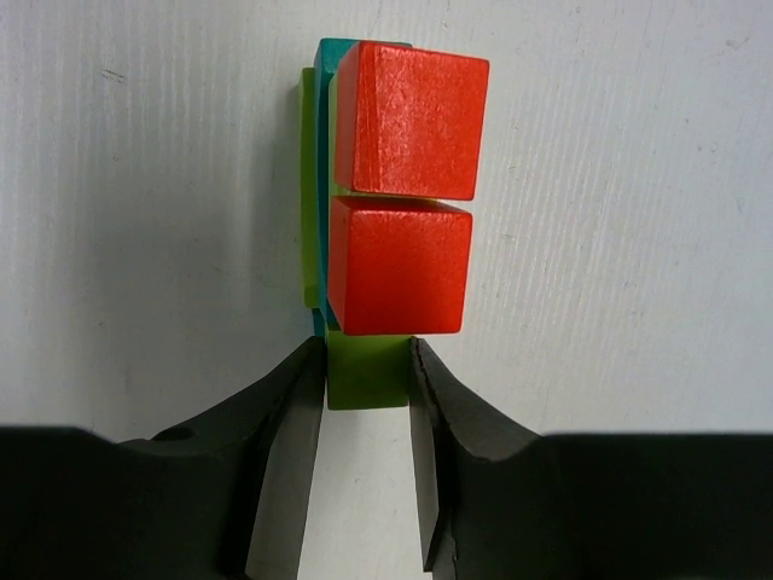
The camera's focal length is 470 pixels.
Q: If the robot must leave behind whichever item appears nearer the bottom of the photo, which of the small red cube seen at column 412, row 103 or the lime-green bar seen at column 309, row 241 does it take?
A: the small red cube
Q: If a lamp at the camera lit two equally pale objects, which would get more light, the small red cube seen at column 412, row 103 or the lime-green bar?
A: the small red cube
